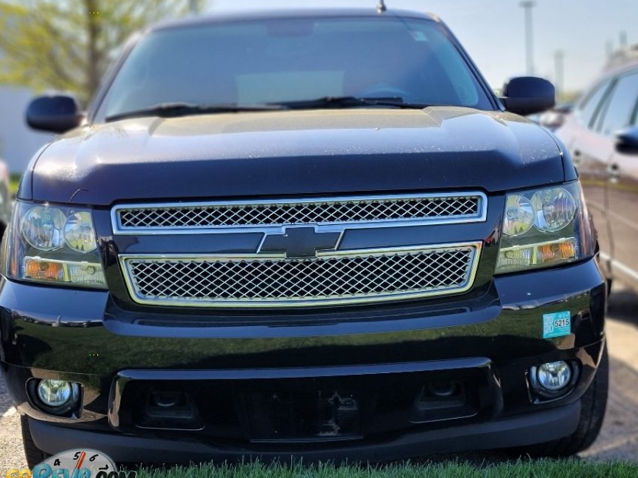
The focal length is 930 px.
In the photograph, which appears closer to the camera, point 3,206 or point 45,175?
point 45,175

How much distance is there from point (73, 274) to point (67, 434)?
52cm

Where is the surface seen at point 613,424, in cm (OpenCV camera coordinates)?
(165, 104, 521)

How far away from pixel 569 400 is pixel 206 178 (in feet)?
4.67

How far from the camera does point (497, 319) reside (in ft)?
9.62

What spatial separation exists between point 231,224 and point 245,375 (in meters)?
0.47

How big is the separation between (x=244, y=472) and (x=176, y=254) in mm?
729

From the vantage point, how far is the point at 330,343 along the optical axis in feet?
9.32

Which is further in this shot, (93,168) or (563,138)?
(563,138)

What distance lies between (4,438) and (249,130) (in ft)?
5.45

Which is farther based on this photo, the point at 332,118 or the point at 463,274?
the point at 332,118

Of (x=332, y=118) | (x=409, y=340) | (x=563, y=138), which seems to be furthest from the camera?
(x=563, y=138)

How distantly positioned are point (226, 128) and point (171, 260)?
76cm

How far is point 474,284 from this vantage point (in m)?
3.00

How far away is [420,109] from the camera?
3.89 m

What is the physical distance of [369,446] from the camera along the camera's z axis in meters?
2.98

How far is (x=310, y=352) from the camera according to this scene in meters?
2.84

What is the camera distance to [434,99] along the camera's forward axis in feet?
13.6

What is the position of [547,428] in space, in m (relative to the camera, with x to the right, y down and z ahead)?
(0.76, 0.63, 3.08)

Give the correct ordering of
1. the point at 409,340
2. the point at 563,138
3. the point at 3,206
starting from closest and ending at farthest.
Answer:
1. the point at 409,340
2. the point at 3,206
3. the point at 563,138

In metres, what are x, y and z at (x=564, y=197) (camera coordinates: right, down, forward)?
(0.83, -0.14, 3.14)

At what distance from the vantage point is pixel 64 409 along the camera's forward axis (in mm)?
2992

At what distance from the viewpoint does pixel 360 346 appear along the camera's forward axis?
285 centimetres
